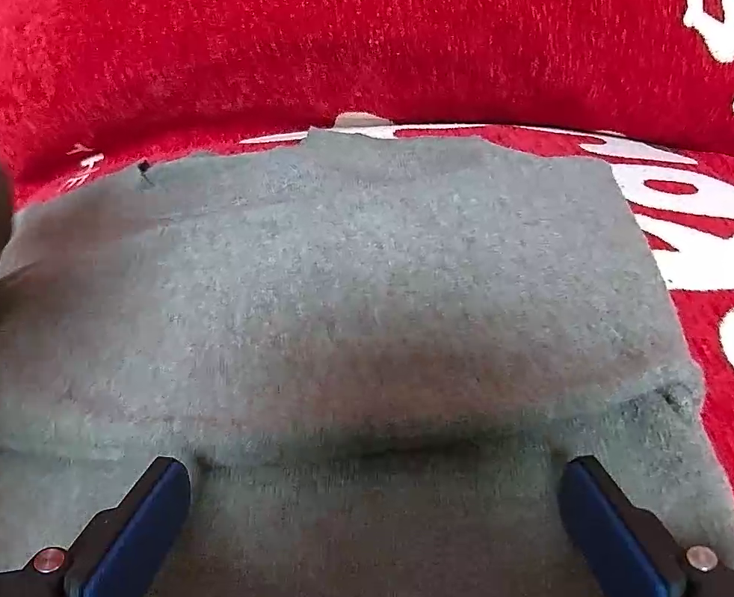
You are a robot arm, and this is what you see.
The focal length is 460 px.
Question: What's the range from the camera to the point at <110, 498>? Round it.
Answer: Approximately 12 centimetres.

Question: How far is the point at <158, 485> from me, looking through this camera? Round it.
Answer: 9 centimetres.

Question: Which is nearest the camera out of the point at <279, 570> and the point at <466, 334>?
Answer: That's the point at <279, 570>.

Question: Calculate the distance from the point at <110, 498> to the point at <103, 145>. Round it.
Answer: Best guess: 34 centimetres.

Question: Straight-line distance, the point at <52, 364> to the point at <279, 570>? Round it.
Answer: Straight line: 12 centimetres.

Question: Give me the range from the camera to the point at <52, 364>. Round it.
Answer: Roughly 15 centimetres from the viewpoint.

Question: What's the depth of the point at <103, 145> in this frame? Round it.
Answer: I'd estimate 35 centimetres.

